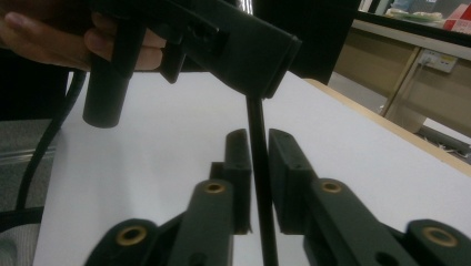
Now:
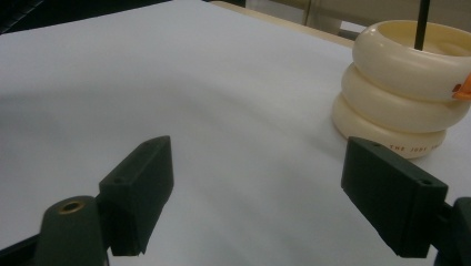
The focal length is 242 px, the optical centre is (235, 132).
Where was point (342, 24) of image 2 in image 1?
[426, 121]
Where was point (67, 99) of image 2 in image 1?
[152, 158]
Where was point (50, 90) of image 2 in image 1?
[140, 142]
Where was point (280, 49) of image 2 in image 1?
[383, 157]
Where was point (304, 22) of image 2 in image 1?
[384, 112]
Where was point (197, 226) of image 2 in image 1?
out of view
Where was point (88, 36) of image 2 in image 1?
[186, 89]
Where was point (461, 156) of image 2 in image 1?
out of view
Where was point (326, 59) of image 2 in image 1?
[444, 188]
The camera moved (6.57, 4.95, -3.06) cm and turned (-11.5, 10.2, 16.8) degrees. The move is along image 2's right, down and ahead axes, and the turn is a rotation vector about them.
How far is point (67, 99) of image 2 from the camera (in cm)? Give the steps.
Same point in image 1: (152, 158)
Lens distortion: small
Without the rotation = (152, 158) rotated by (11.5, -10.2, -16.8) degrees = (107, 141)
Parallax in y = 141 - 99 = 42 px
Pixels from centre = 141 - 132 = 9 px
Depth = (focal length * move down - pixels from centre * move ahead) / parallax = (242 * 4.95 - 9 * (-3.06)) / 42 = (1197.9 - (-27.54)) / 42 = 1225.44 / 42 = 29.2 cm
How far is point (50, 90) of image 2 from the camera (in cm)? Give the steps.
Same point in image 1: (140, 142)
Lens distortion: small
Without the rotation = (140, 142) rotated by (11.5, -10.2, -16.8) degrees = (87, 129)
Parallax in y = 129 - 90 = 39 px
Pixels from centre = 129 - 132 = -3 px
Depth = (focal length * move down - pixels from centre * move ahead) / parallax = (242 * 4.95 - (-3) * (-3.06)) / 39 = (1197.9 - 9.18) / 39 = 1188.72 / 39 = 30.5 cm
